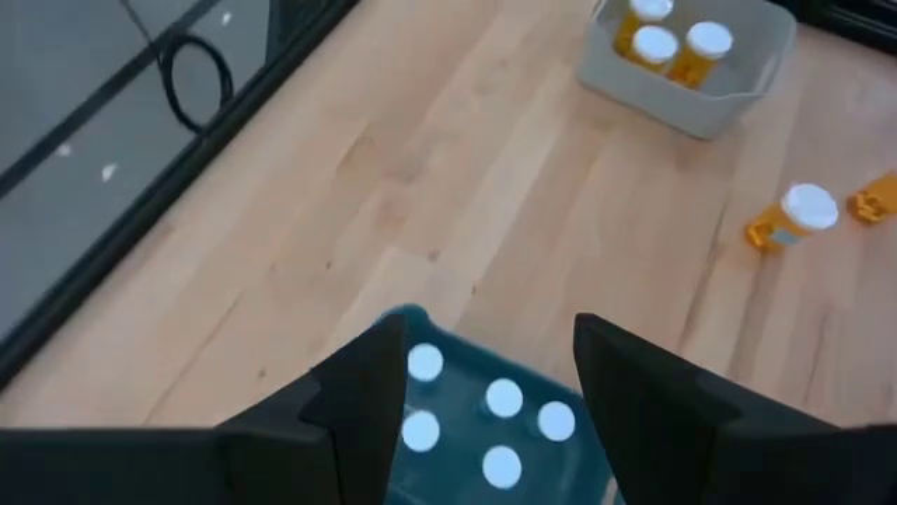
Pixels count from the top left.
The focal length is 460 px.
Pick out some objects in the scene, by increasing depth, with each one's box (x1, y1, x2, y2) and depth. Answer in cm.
- dark teal plastic bin: [387, 306, 612, 505], 34.6 cm
- orange pill bottle: [746, 184, 838, 252], 40.1 cm
- orange pill bottle: [628, 25, 678, 73], 46.5 cm
- orange pill bottle: [667, 21, 733, 90], 46.9 cm
- gray plastic bin: [579, 0, 796, 139], 49.5 cm

